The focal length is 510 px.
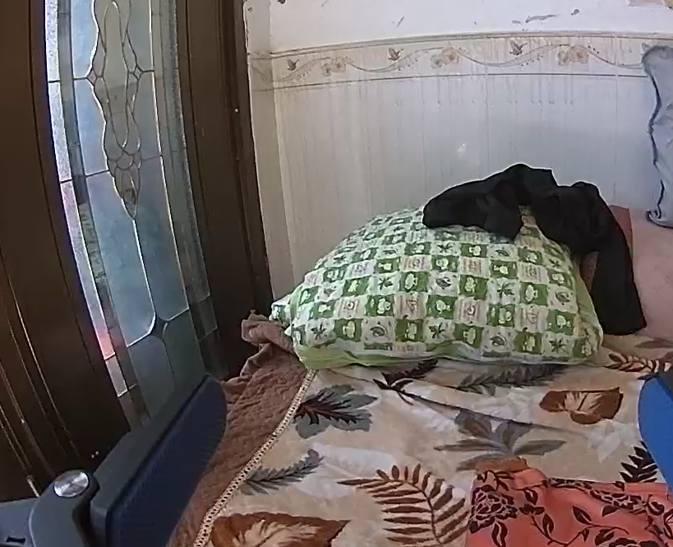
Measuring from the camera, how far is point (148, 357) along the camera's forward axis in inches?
43.47

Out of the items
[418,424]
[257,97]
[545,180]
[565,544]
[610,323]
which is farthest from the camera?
[257,97]

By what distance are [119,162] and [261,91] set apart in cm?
48.9

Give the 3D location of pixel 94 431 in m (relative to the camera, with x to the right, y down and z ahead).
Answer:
(-0.519, 0.333, 0.945)

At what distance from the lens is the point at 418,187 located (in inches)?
48.95

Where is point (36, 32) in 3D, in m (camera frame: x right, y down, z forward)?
(-0.570, -0.410, 0.726)

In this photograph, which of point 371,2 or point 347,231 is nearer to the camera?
point 371,2

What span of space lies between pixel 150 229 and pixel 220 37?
512mm

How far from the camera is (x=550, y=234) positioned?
856mm

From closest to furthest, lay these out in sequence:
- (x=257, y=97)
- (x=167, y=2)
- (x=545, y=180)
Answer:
(x=545, y=180)
(x=167, y=2)
(x=257, y=97)

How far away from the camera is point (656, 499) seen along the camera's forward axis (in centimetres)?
44.6

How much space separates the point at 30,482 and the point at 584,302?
1092 mm

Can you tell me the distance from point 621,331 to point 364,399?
1.518 feet

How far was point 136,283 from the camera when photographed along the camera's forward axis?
1.060 meters

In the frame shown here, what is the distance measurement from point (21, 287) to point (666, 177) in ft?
4.070

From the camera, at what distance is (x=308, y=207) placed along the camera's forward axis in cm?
143.4

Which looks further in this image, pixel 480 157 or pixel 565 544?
pixel 480 157

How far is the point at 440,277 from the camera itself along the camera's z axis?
79.0cm

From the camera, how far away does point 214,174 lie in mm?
1235

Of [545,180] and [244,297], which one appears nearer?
[545,180]

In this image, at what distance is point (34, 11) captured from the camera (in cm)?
70.9

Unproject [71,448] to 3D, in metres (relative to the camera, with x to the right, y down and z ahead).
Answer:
(-0.551, 0.357, 0.883)

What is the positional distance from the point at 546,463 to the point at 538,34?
885 millimetres
